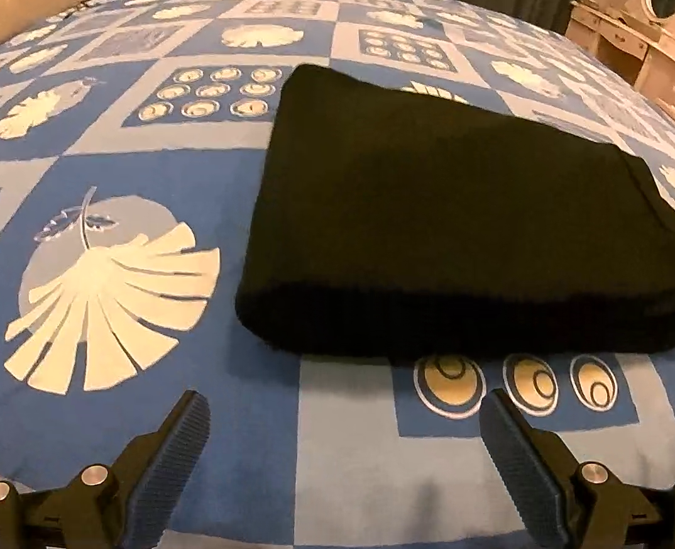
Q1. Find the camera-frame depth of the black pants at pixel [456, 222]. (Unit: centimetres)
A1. approx. 16.7 cm

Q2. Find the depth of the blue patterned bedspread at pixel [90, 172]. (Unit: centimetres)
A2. approx. 24.4 cm

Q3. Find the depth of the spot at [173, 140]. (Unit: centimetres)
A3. approx. 27.4 cm

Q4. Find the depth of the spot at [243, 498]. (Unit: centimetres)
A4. approx. 12.3 cm

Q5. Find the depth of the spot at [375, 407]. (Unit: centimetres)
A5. approx. 15.3 cm

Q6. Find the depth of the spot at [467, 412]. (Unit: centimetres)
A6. approx. 15.5 cm

